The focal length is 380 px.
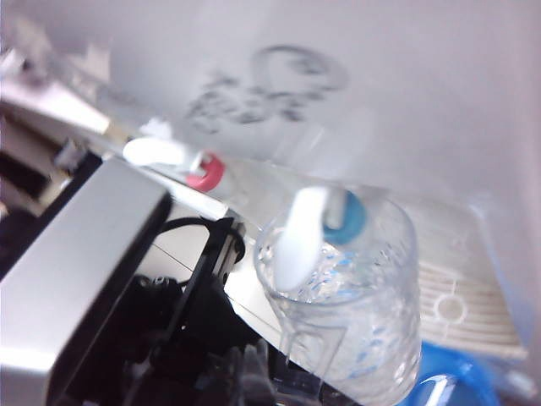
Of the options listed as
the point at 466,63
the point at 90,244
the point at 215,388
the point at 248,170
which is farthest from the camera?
the point at 248,170

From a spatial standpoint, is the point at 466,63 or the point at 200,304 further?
the point at 200,304

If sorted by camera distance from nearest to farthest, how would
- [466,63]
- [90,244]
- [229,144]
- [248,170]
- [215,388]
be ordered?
1. [466,63]
2. [215,388]
3. [90,244]
4. [229,144]
5. [248,170]

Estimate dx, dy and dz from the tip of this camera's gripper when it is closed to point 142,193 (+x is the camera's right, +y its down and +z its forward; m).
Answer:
(-0.032, -0.040, 0.021)

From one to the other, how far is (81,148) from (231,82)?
1.628 m

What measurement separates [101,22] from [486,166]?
110 millimetres

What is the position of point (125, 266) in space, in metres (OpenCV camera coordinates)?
(-0.041, 0.018, 0.106)

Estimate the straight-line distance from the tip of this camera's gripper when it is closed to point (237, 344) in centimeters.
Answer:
7.1

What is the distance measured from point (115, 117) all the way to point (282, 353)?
0.164 metres

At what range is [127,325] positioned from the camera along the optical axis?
0.545 feet

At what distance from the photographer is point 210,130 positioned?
0.149m

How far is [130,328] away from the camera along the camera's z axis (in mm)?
166

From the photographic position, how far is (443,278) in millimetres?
315

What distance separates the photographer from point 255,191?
0.269 m

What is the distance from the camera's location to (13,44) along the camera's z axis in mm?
194

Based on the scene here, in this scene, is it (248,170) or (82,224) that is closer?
(82,224)

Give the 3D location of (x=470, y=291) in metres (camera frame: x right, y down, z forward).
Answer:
(0.151, 0.069, 0.299)

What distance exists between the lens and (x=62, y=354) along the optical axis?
0.086 metres

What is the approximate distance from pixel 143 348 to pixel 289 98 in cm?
12.3

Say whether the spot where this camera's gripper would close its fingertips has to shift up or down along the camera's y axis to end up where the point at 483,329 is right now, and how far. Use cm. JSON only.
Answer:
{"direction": "down", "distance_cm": 5.6}

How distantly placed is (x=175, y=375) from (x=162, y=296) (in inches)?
1.39

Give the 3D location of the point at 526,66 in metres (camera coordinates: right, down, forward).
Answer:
(0.037, -0.020, 0.056)

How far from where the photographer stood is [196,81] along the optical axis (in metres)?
0.115

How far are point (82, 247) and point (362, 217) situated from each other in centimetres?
11.0

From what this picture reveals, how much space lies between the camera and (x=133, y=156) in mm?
240

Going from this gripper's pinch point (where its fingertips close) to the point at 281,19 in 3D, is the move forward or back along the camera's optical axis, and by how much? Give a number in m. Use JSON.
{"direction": "back", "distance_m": 0.024}

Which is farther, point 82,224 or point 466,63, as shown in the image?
point 82,224
